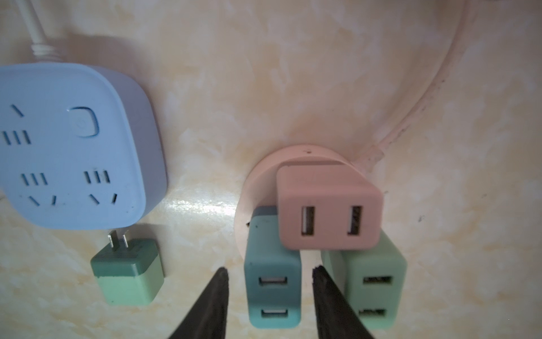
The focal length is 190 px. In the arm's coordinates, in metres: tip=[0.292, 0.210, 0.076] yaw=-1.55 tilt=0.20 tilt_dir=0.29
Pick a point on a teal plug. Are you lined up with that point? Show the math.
Teal plug: pixel (273, 290)
Where the gripper would land: (267, 279)
Gap right in the picture ≈ 0.003 m
Gap up in the picture ≈ 0.003 m
Picture right, in the arm's axes = (cos(yaw), sin(yaw)) = (cos(-1.55), sin(-1.55)) = (0.021, -1.000)
Picture up, in the arm's axes = (-sin(yaw), cos(yaw)) = (1.000, 0.021)
Move = gap right × picture right + gap up × picture up = 0.003 × (0.021, -1.000) + 0.003 × (1.000, 0.021) = (0.003, -0.003) m
Goal = tip + move = (0.292, 0.210) + (0.003, -0.003) = (0.295, 0.207) m
Distance to move = √(0.003² + (-0.003)²) = 0.004 m
Lined up (within 0.02 m)? 0.004 < 0.02, so yes
